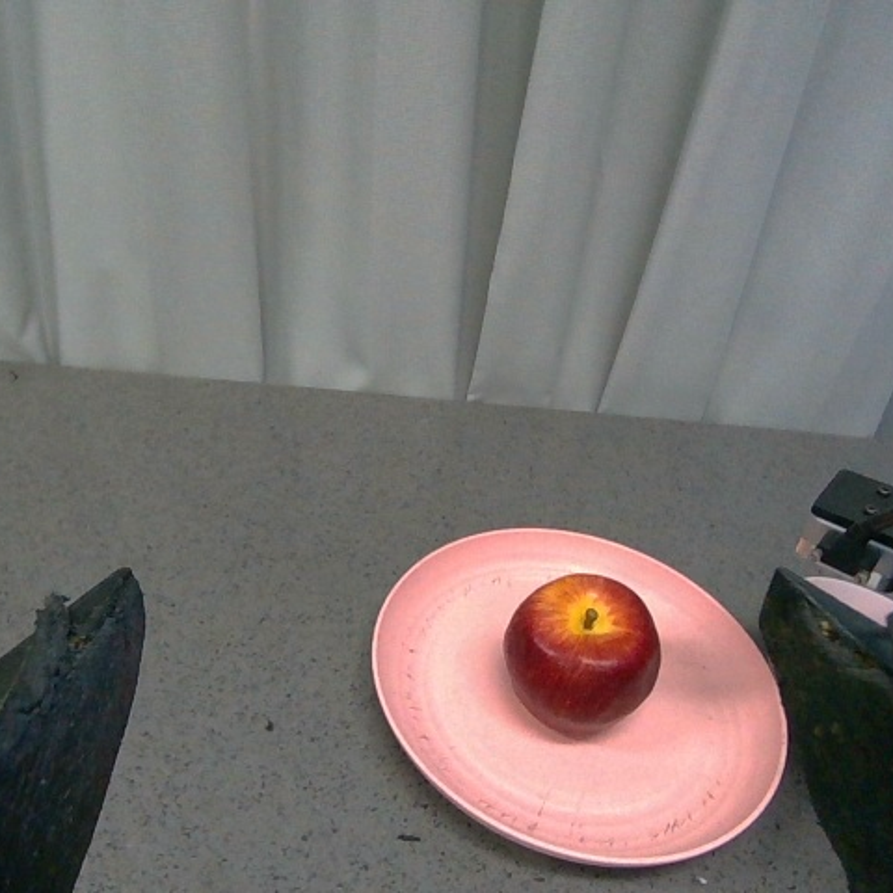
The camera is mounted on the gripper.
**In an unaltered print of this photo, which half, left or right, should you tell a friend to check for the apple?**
right

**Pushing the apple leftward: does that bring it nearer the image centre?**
yes

